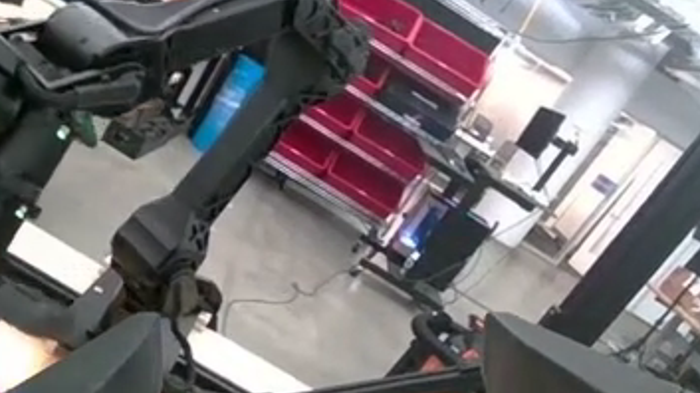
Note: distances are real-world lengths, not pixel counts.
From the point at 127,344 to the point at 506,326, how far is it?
2.23 inches

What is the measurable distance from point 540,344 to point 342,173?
4.484m

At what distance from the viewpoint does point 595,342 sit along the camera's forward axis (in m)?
0.616

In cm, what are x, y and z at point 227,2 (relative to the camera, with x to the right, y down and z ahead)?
(-9.9, -15.3, 51.0)

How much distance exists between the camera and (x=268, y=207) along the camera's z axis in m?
4.246

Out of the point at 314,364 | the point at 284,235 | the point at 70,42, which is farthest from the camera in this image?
the point at 284,235

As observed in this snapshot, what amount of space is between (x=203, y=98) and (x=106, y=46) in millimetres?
3846

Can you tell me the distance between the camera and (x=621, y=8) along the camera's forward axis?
4804 millimetres

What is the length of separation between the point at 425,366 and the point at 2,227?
2.362 metres

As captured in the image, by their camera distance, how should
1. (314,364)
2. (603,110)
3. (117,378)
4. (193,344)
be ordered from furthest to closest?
(603,110)
(314,364)
(193,344)
(117,378)

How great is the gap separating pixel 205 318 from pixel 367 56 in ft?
1.268

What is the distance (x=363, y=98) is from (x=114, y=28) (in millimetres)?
4081

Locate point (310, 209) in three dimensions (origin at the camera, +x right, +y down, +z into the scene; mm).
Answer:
(-303, 100, 4697)

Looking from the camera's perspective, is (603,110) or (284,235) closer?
(284,235)

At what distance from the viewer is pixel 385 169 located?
4.528m

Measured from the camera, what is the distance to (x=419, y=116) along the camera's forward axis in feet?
14.813

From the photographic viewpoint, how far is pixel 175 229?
1.966 ft

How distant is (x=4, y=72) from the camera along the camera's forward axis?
0.367 m

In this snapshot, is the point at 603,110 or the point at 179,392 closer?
the point at 179,392

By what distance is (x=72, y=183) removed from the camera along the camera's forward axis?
114.56 inches

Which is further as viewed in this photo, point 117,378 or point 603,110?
point 603,110

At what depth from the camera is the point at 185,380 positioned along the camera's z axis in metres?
0.655

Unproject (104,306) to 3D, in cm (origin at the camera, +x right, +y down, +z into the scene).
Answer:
(-26.8, 12.0, 66.7)
